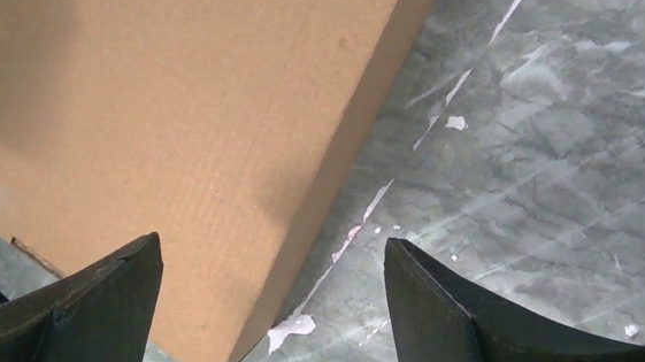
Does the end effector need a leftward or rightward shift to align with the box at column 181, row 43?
Left
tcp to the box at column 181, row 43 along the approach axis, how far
0.081 m
